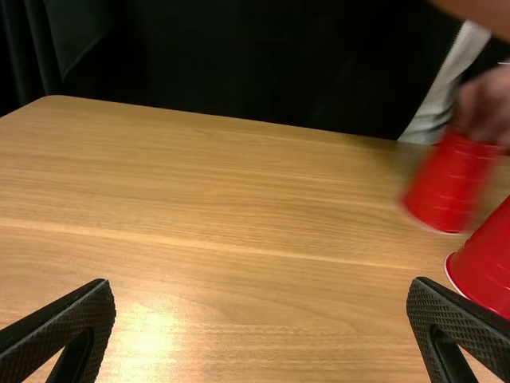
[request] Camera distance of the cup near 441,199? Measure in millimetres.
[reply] 365 mm.
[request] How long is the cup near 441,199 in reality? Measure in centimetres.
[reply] 11.6 cm.
